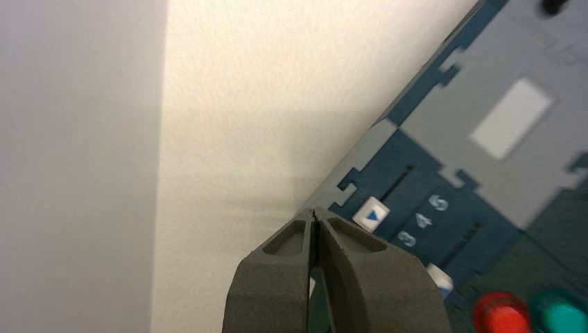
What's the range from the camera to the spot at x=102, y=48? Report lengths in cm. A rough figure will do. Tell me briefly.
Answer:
Its depth is about 28 cm.
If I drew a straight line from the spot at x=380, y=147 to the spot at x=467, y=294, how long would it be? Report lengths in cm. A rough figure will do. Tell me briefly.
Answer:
Around 10 cm, point to point.
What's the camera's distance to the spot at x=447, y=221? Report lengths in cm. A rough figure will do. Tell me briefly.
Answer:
I'd estimate 18 cm.
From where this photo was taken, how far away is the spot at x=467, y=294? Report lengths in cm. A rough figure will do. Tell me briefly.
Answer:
Around 18 cm.
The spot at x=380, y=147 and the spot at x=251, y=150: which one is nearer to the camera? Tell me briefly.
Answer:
The spot at x=380, y=147 is closest.
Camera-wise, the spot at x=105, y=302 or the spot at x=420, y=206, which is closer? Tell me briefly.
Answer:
It's the spot at x=420, y=206.
